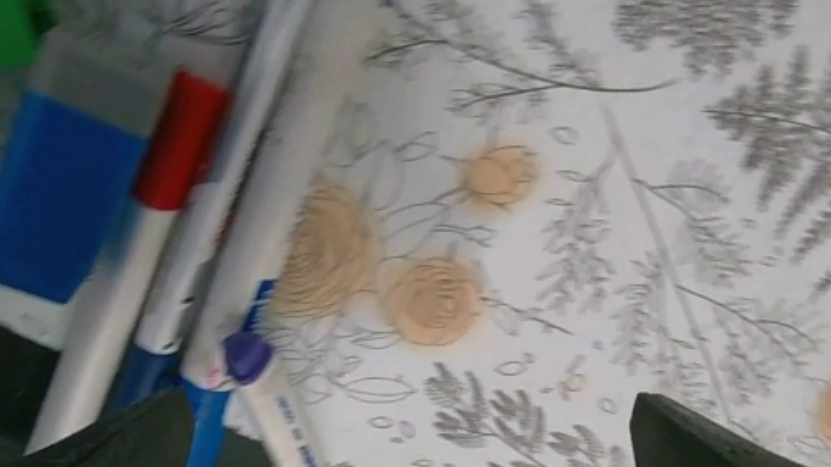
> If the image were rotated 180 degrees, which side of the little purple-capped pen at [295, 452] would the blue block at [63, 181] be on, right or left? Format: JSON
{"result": "right"}
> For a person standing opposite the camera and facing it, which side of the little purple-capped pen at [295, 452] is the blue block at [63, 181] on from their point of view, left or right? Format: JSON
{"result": "right"}
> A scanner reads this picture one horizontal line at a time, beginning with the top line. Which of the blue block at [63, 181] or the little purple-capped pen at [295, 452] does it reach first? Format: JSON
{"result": "the blue block"}
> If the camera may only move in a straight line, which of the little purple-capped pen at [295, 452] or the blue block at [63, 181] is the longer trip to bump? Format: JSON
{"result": "the little purple-capped pen"}
